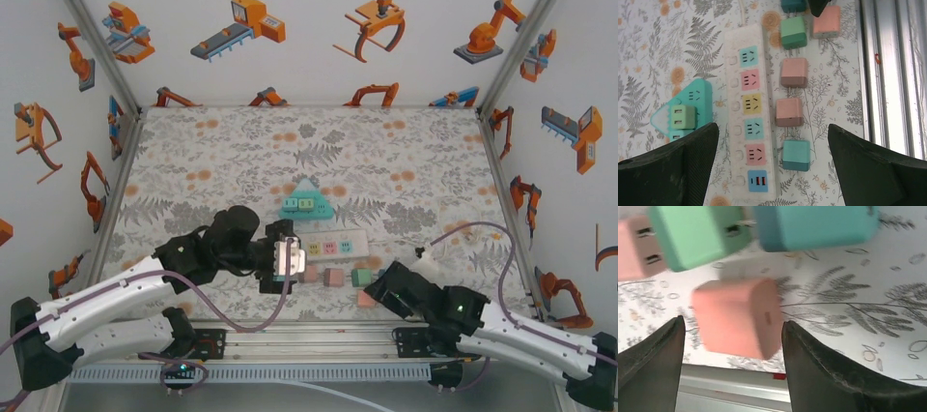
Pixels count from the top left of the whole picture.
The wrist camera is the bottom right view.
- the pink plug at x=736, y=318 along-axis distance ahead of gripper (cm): 0.7
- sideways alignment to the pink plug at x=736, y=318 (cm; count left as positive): -0.2
